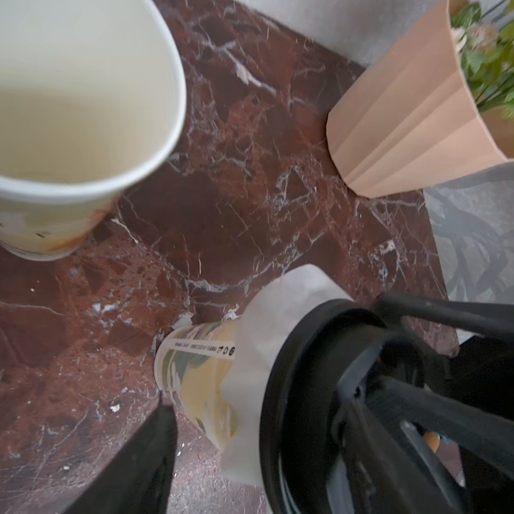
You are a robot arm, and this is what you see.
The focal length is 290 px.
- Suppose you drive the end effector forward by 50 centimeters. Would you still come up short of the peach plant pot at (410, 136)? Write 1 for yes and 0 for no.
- 0
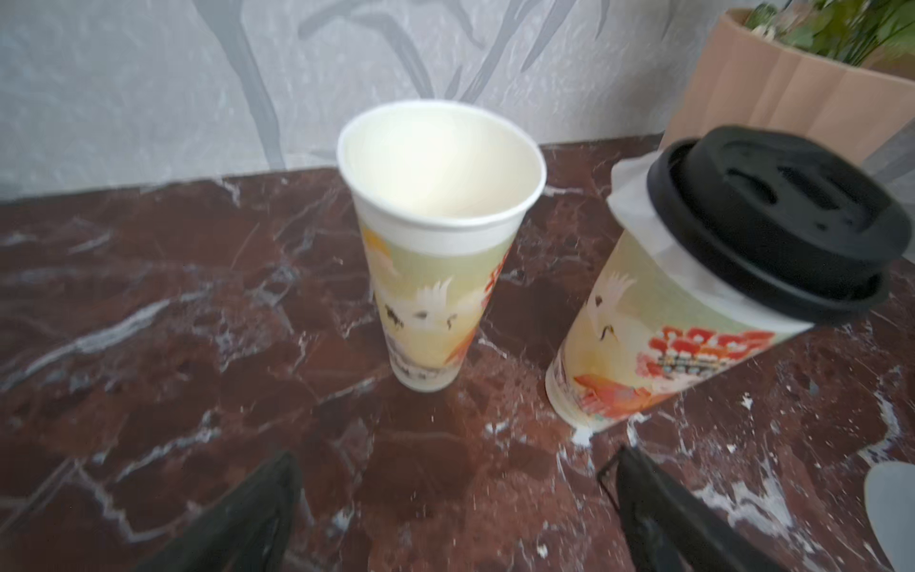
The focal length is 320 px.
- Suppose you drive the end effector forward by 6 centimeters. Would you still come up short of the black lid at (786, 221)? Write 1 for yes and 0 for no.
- 0
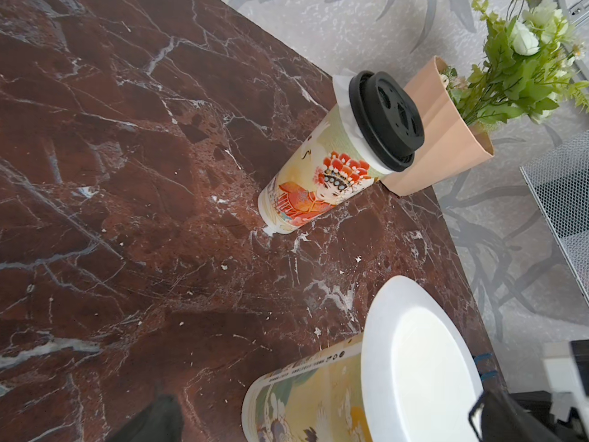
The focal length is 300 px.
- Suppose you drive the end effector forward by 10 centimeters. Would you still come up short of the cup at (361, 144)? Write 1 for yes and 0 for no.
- 1
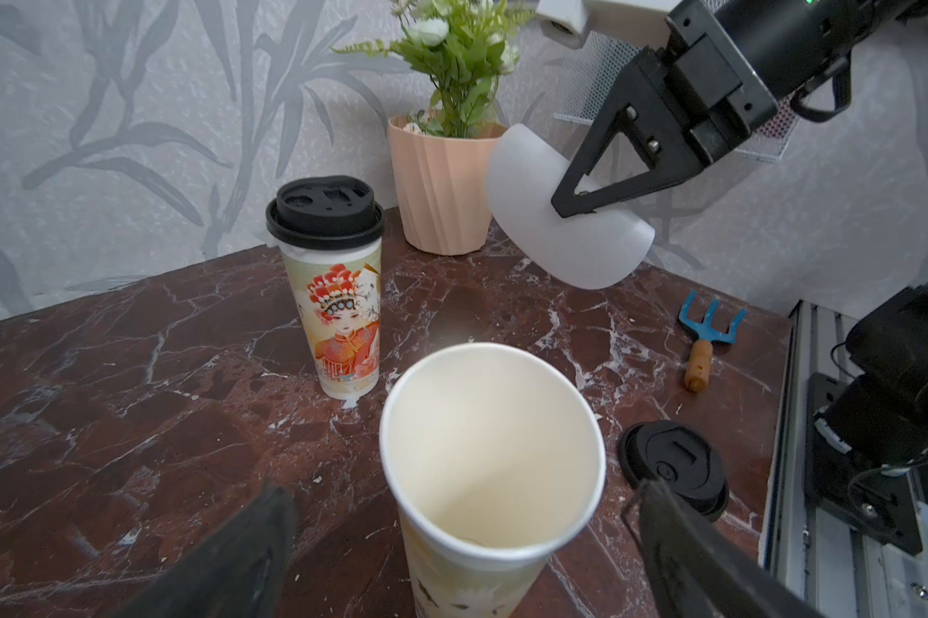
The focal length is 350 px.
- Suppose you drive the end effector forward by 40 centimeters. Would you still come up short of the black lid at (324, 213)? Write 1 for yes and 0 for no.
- 0
